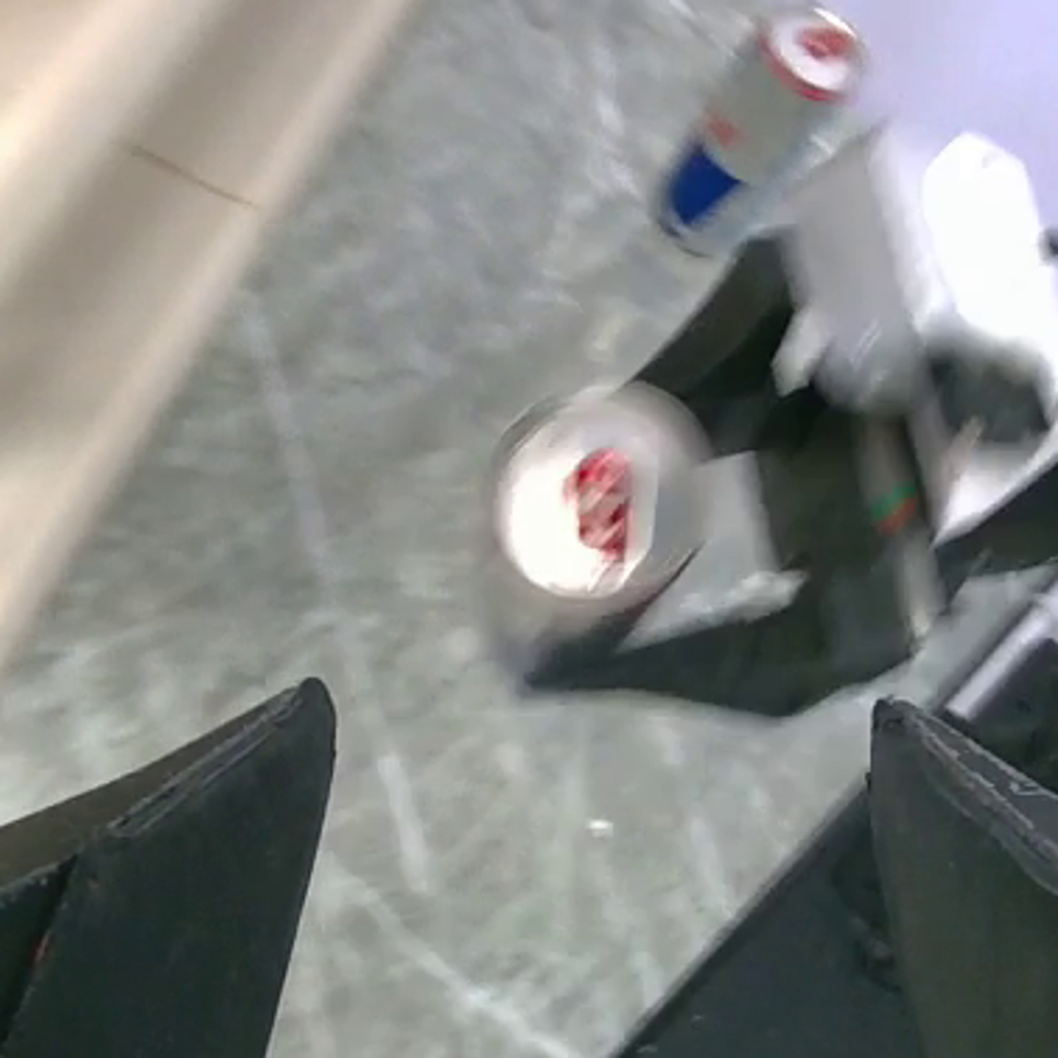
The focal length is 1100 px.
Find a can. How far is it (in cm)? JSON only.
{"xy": [793, 76], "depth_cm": 48.8}
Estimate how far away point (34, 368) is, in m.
0.423
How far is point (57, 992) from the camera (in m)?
0.081
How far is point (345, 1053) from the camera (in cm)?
41.8
